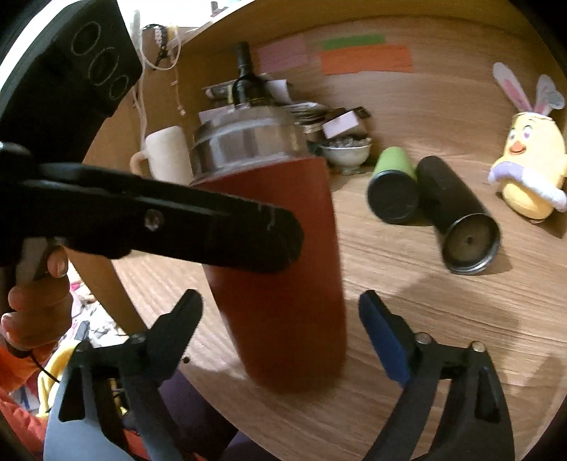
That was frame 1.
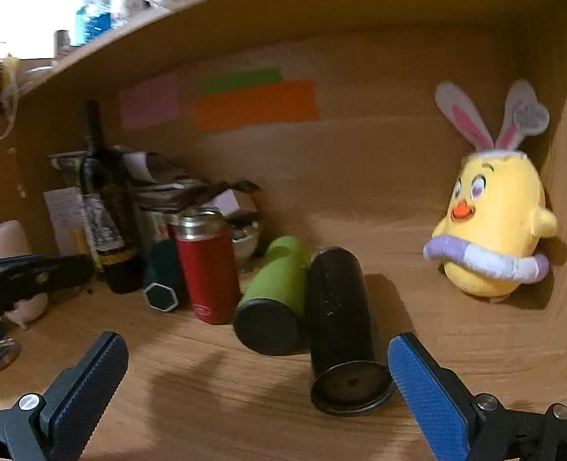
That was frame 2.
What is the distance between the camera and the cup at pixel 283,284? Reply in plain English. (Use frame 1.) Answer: The cup at pixel 283,284 sits about 7.2 cm away.
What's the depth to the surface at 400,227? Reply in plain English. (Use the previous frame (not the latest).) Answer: The camera is 22.8 cm from the surface at 400,227.
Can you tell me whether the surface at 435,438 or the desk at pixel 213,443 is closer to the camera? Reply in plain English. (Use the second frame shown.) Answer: The surface at 435,438, I think.
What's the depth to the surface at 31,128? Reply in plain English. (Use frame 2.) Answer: Roughly 39.8 cm.
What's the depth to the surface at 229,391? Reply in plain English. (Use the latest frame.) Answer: 24.4 cm, roughly.
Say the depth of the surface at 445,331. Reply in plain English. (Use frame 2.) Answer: Somewhere near 28.6 cm.
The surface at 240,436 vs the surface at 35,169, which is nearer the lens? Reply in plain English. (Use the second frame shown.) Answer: The surface at 240,436, I think.
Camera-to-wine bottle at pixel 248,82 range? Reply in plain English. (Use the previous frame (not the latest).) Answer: I'd estimate 32.9 cm.
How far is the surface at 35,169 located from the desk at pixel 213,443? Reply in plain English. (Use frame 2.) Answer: 53.4 cm or so.
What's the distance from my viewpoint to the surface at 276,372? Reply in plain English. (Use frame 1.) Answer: It's about 8.3 cm away.
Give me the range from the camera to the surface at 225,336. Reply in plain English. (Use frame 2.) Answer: That's 32.2 cm.
